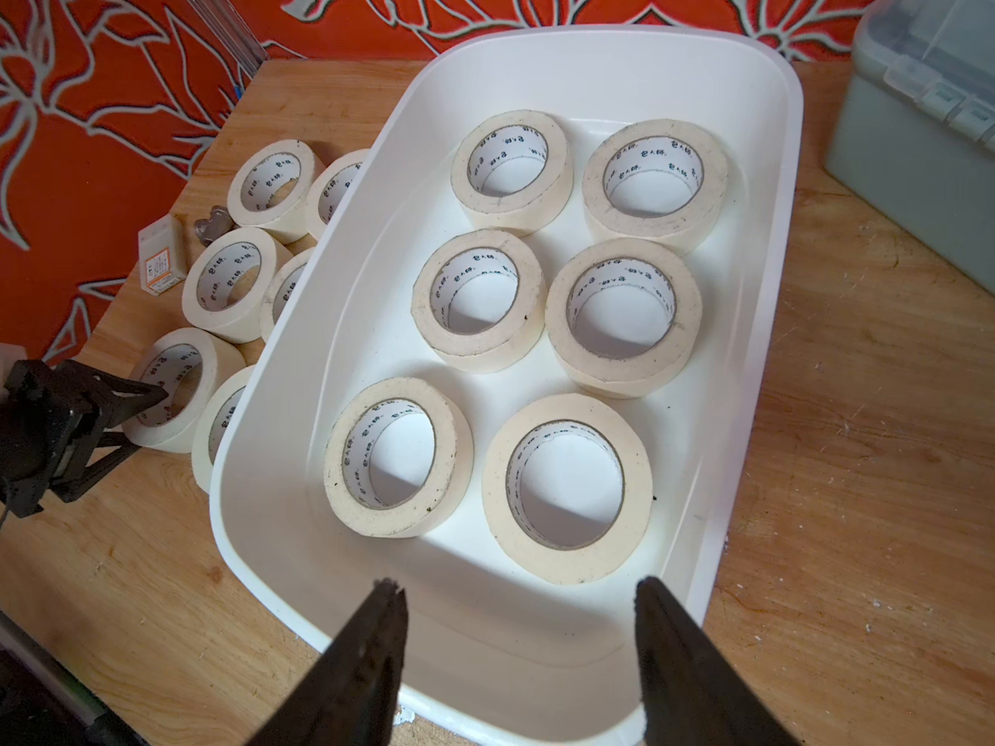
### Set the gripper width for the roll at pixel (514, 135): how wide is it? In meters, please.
Around 0.111 metres

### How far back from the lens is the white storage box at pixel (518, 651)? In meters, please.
Around 0.274 metres

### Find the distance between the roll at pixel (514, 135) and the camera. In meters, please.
Around 0.416 metres

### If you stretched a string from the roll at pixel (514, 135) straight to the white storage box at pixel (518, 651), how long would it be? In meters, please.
Around 0.412 metres

